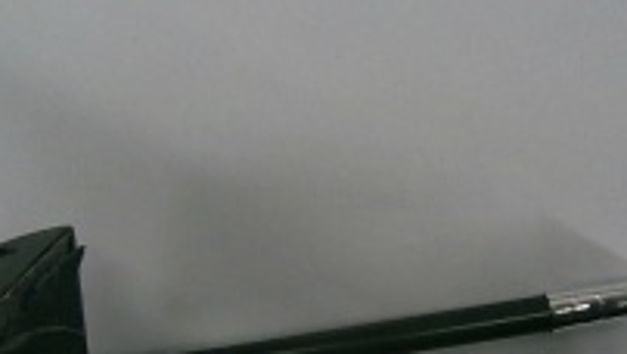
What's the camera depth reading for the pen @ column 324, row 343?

About 0.112 m

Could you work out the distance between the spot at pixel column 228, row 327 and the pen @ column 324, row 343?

About 0.017 m

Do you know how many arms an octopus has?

An octopus has eight arms.

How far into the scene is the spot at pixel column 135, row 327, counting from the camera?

About 0.114 m

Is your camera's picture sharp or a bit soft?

A bit soft

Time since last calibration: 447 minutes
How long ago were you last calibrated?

447 minutes ago

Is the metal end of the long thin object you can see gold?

No, it's silver.

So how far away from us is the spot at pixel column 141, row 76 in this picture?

About 0.115 m

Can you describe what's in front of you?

I see a mostly empty, plain grey surface with soft shadows on it. A dark, slender object like a pencil or pen, with a shiny metal end, runs along the bottom right. At the lower left edge is a dark, angular shape that may be part of my gripper.

